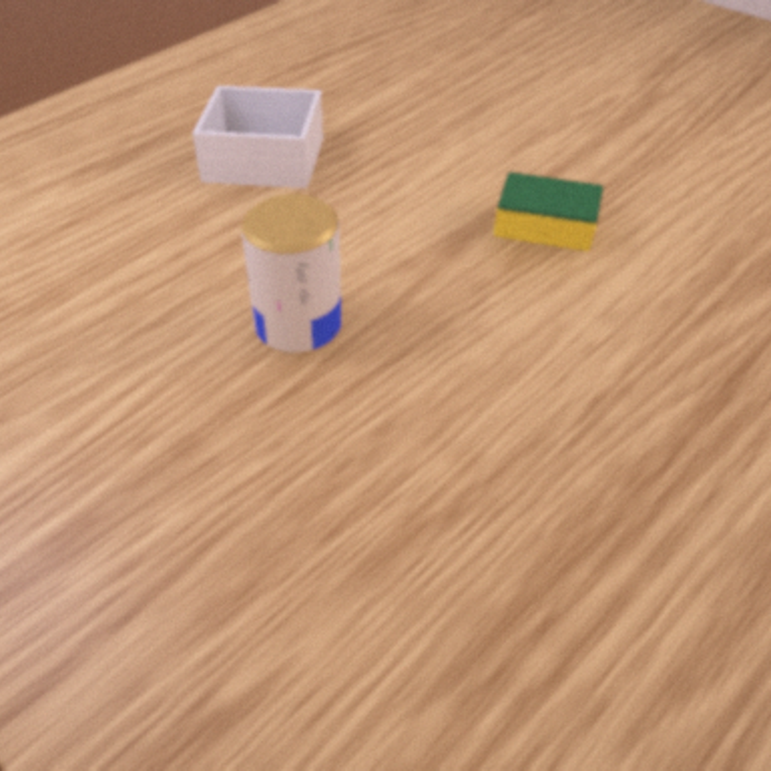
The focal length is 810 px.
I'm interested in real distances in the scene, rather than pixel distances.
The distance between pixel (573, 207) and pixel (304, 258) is 28.4 cm.
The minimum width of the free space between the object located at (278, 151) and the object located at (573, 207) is 19.7 cm.
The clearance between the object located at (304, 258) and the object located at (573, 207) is 18.0 cm.
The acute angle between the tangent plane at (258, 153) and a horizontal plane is 90°.
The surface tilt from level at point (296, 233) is 1°.
